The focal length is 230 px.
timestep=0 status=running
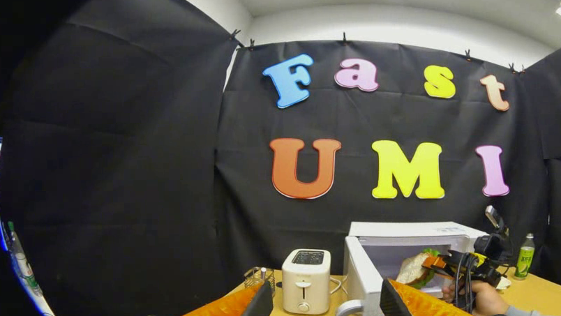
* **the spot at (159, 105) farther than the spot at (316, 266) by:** 12 inches
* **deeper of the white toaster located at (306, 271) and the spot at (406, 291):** the white toaster located at (306, 271)
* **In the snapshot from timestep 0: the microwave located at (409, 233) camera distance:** 19 inches
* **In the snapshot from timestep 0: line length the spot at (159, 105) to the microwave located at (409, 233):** 39 inches
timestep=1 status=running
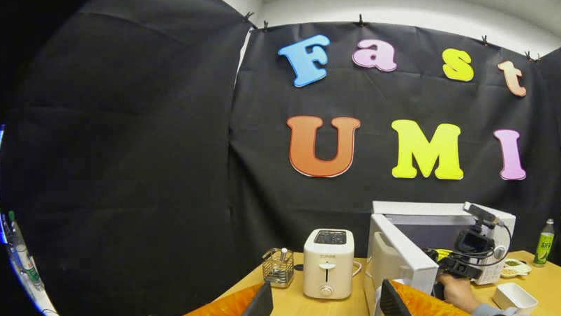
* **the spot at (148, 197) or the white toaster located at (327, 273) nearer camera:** the white toaster located at (327, 273)
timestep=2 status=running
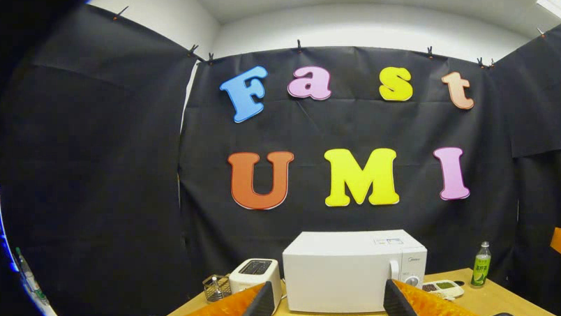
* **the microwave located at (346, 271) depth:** 19 inches
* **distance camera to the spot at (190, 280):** 34 inches
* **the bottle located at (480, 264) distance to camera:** 16 inches
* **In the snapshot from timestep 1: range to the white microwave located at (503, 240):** 12 inches
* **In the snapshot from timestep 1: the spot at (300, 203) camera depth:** 34 inches
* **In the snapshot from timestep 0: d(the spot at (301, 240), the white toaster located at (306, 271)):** 16 inches
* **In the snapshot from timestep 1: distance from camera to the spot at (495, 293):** 9 inches
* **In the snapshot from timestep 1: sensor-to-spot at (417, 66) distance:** 33 inches
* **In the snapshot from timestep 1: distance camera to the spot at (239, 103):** 39 inches
